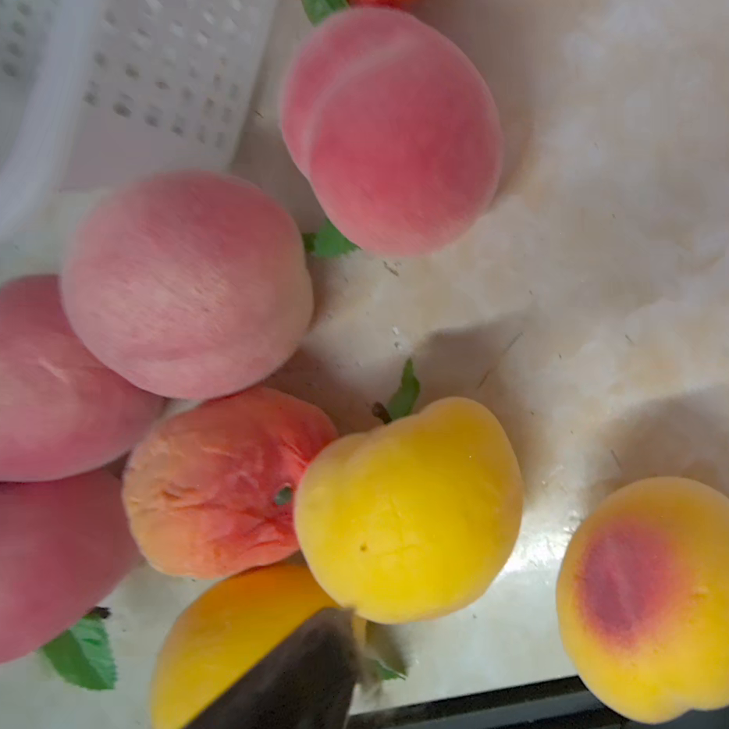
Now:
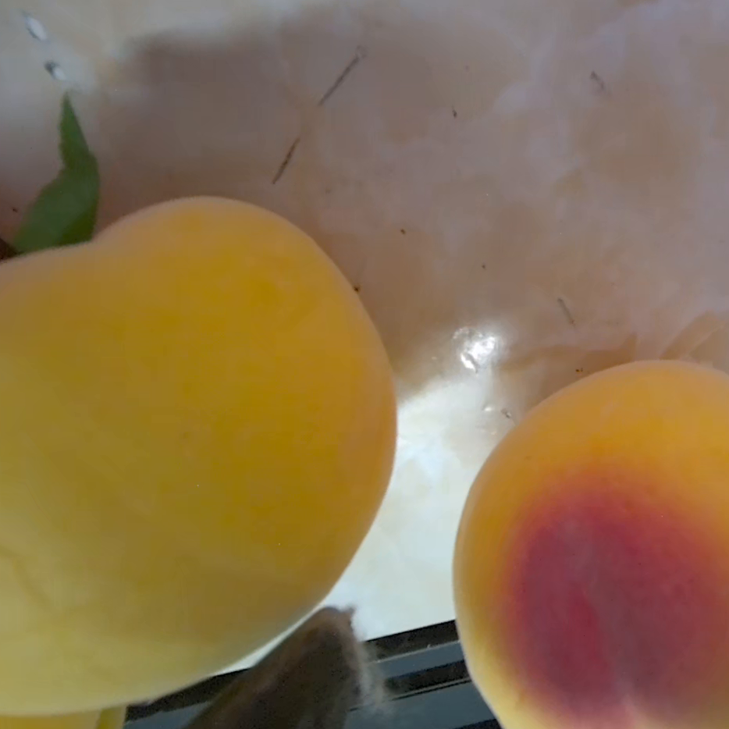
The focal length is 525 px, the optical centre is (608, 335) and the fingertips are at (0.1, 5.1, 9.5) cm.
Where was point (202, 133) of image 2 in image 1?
[450, 369]
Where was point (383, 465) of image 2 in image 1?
[517, 524]
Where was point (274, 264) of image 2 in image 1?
[483, 423]
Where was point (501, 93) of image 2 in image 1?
[582, 346]
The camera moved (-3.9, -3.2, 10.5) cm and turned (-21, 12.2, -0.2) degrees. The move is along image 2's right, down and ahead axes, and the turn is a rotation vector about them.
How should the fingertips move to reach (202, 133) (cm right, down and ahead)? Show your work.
Same point in image 1: (450, 369)
Lens distortion: small
With the camera's turn undone = (450, 369) rotated by (21, -12.2, 0.2) degrees = (305, 163)
Disparity in x = 305 - 202 = 103 px
Pixels from centre = 305 - 608 = -303 px
Depth = (focal length * move right - pixels from centre * move ahead) / disparity = (525 * (-3.9) - (-303) * 10.5) / 103 = (-2047.5 - (-3181.5)) / 103 = 1134 / 103 = 11.0 cm
Right of the camera ~ -8.5 cm
Down from the camera ~ -3.9 cm
From the fingertips = (right, down, depth) - fingertips = (-8.5, -3.9, 11.0) - (0.1, 5.1, 9.5) = (-8.6, -9.0, 1.5) cm
Between the fingers? no
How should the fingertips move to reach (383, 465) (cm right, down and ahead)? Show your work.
Same point in image 1: (517, 524)
Lens distortion: small, but non-square pixels can throw off triangulation
Depth by eye ~ 10.4 cm
Right of the camera ~ -4.5 cm
Down from the camera ~ 2.4 cm
From the fingertips = (right, down, depth) - fingertips = (-4.5, 2.4, 10.4) - (0.1, 5.1, 9.5) = (-4.6, -2.7, 0.9) cm
Between the fingers? no
